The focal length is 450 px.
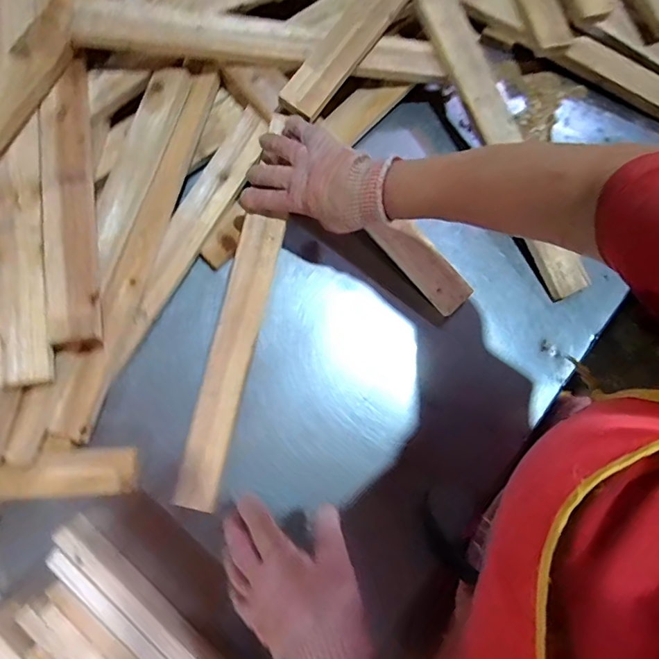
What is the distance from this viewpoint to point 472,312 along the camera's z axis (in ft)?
1.995

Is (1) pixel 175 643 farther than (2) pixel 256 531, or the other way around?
(1) pixel 175 643

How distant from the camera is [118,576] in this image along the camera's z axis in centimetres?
48.7

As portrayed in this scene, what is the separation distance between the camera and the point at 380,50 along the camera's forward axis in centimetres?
61.2

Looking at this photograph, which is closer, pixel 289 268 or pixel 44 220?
pixel 44 220

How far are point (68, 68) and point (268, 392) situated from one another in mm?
472

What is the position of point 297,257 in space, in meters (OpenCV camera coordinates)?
(-0.045, -0.100, 0.618)

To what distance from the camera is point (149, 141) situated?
0.570 metres

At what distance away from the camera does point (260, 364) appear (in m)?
0.575

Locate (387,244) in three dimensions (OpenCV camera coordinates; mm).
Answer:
(78, -114, 598)

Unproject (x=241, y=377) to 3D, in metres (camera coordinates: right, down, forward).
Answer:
(-0.110, 0.060, 0.559)

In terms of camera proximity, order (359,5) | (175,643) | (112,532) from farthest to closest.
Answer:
(359,5) → (112,532) → (175,643)

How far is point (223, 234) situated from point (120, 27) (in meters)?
0.267

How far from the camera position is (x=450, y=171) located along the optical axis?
1.290ft

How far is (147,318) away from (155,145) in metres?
0.223

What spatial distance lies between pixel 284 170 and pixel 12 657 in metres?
0.598

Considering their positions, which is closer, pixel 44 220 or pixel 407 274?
pixel 44 220

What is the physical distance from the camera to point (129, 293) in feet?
1.799

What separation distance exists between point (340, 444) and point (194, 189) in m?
0.382

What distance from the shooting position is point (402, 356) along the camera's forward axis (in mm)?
600

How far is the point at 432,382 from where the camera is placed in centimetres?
59.1

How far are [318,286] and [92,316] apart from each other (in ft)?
0.907

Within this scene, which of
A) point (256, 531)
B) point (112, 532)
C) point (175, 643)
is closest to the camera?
point (256, 531)
